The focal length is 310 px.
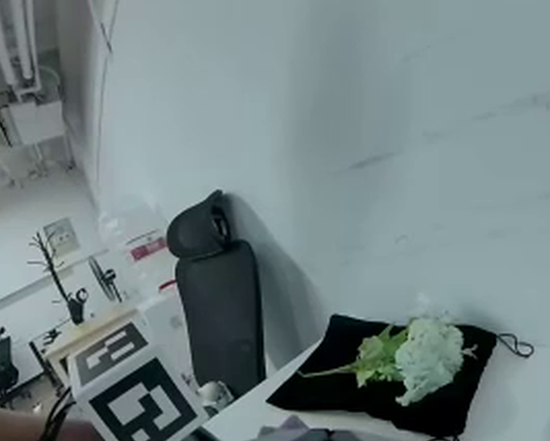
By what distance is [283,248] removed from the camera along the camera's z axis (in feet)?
2.509

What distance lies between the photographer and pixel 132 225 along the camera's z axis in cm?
153.2

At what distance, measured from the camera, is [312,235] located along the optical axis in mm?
657

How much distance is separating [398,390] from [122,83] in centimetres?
170.0

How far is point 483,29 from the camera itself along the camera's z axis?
0.945 ft

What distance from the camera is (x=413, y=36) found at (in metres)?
0.359

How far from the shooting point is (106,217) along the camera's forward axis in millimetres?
1536

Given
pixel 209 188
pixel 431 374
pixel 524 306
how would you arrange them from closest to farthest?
pixel 431 374 → pixel 524 306 → pixel 209 188

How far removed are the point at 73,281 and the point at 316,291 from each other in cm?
461.8

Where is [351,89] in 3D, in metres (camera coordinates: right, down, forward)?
(0.111, -0.205, 0.466)

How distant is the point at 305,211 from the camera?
0.647 metres

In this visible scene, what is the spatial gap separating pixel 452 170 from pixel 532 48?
0.175 m

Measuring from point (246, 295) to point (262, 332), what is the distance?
0.346 ft

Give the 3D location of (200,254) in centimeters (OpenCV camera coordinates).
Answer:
(-23.0, 10.1, 96.9)

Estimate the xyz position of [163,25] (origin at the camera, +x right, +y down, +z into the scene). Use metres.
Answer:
(-0.360, -0.614, 0.933)

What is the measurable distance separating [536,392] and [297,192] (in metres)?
0.542

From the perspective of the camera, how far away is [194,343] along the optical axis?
1057 mm

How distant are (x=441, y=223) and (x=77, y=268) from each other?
4.984 metres

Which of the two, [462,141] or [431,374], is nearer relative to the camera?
[431,374]

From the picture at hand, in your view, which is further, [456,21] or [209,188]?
[209,188]

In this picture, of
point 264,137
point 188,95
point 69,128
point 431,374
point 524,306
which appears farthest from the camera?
point 69,128

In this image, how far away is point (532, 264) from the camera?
30.5cm

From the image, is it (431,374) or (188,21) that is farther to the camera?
(188,21)
